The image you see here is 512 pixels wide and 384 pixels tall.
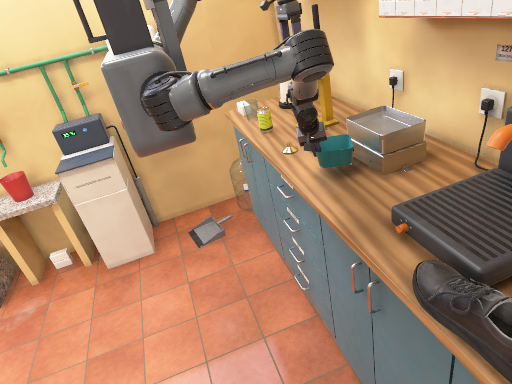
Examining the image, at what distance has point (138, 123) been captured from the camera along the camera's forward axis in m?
0.928

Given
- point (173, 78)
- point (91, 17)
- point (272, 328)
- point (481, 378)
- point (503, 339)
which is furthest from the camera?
point (91, 17)

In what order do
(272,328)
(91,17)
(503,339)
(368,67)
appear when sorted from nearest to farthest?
1. (503,339)
2. (368,67)
3. (272,328)
4. (91,17)

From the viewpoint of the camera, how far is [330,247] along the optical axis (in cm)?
124.4

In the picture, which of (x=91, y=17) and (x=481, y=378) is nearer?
(x=481, y=378)

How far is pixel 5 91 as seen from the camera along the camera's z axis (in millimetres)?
2221

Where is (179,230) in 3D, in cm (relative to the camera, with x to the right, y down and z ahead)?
(-59.4, 29.9, 277.2)

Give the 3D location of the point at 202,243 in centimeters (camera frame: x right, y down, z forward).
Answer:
(-38.3, 36.9, 255.5)

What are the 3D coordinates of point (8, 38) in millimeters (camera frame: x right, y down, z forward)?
(-1466, -909, 2113)

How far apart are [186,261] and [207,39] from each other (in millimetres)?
1528

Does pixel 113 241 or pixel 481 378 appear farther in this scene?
pixel 113 241

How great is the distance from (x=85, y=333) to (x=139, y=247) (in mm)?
649

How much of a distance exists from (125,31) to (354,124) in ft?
2.660

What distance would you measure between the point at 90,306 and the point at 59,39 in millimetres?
1662

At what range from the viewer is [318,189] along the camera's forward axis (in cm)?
123.9

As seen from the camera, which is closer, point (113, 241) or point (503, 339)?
point (503, 339)

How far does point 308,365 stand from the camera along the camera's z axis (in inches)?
63.44

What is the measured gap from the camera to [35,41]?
7.085 feet

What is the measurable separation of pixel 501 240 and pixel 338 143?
0.667 meters

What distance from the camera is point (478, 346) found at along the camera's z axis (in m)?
0.639

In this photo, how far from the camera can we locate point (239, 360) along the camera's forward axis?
5.582 ft

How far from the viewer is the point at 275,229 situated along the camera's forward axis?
6.738 ft

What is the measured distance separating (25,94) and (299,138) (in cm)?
196.9
